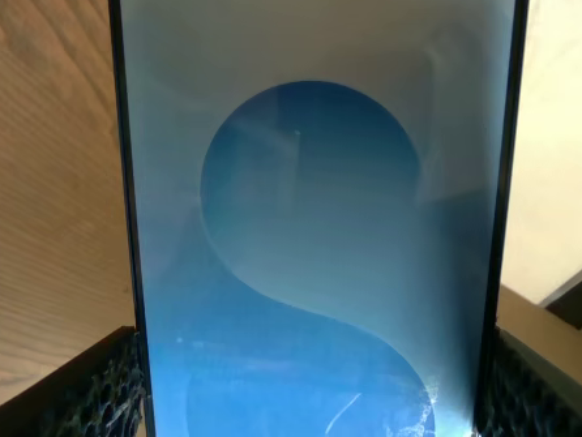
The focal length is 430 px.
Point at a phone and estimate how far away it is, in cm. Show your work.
Location: (319, 82)
Edges: (125, 202), (506, 202)
Size in the image = 506 − 125 = 381 px
True size ≈ 7.6 cm
Distance from the camera = focal length × true size ÷ size in the image = 430 × 7.6 ÷ 381 = 8.6 cm
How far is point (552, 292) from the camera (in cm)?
86.0
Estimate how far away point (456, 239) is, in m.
0.09
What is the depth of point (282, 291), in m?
0.09
